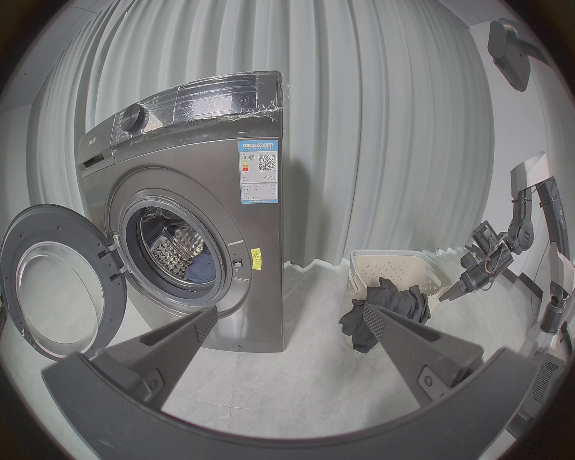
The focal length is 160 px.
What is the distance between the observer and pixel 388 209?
940mm

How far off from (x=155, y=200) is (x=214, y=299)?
294mm

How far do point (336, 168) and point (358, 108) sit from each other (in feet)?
1.177

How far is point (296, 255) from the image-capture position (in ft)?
3.378

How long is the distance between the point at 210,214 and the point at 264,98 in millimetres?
233

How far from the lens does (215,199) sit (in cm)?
27.7

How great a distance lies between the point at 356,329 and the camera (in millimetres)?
406

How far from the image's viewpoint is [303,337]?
1.963ft

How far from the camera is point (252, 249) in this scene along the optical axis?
0.319m

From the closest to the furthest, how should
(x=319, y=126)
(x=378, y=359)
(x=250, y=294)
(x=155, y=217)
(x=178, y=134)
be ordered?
1. (x=178, y=134)
2. (x=250, y=294)
3. (x=378, y=359)
4. (x=155, y=217)
5. (x=319, y=126)

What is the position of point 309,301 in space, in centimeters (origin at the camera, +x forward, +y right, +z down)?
(80.1, 12.2, 39.1)

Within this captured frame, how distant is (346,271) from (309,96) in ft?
3.544

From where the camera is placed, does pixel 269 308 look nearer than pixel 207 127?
No

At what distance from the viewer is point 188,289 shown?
0.448m

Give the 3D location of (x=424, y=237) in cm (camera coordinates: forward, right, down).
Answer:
(105.2, 116.7, 7.0)

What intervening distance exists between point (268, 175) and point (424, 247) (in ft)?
4.936

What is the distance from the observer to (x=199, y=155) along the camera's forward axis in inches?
9.36

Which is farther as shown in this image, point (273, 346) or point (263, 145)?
point (273, 346)

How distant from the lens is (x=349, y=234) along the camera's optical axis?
1.037 meters

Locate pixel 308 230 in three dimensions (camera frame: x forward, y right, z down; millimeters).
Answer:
(918, 125, 6)

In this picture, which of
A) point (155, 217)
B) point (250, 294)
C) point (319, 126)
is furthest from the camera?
point (319, 126)

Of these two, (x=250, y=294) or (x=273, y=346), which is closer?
(x=250, y=294)

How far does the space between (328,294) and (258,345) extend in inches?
19.62
